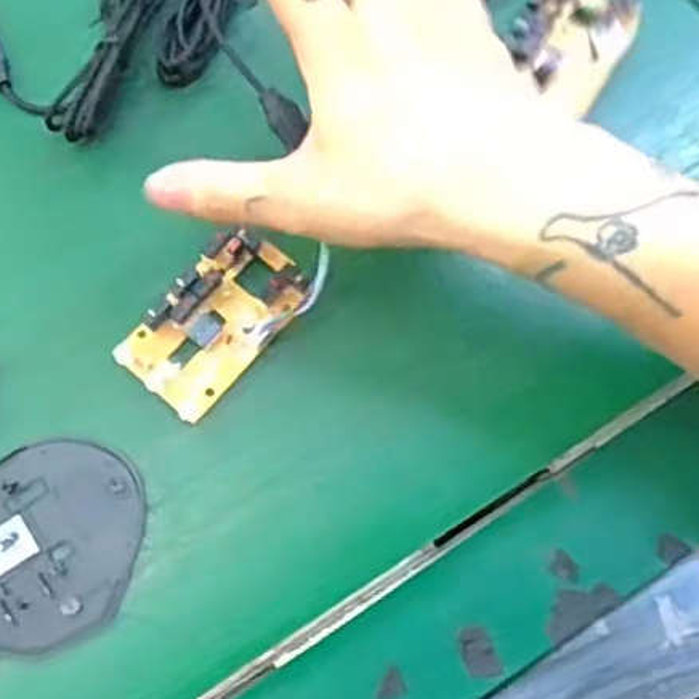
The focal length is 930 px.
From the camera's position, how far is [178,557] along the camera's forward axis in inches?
13.80

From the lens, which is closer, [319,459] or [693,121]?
[319,459]

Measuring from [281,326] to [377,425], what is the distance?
55 mm

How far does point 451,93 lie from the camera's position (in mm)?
321

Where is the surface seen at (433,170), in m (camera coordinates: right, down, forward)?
(0.027, -0.059, 0.314)

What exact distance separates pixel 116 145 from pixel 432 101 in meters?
0.15

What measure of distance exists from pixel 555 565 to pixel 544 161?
0.15m

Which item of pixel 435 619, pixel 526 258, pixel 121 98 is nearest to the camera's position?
pixel 526 258

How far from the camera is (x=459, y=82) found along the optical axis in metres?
0.32

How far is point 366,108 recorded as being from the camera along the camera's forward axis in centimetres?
31.9

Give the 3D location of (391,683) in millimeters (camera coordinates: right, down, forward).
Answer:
(15, 123, 342)

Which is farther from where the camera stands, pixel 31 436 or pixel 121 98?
pixel 121 98

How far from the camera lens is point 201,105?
0.41 m

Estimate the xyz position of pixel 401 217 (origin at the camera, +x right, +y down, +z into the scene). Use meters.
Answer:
(0.017, -0.044, 0.316)

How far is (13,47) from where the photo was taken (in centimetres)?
40.4

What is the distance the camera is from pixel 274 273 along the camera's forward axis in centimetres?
38.3

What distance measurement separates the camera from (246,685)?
343 millimetres

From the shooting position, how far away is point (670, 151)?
420mm

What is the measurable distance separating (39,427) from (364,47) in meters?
0.19

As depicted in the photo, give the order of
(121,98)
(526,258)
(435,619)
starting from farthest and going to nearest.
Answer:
(121,98), (435,619), (526,258)

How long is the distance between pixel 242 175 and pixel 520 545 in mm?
173

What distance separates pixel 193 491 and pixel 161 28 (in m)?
0.20
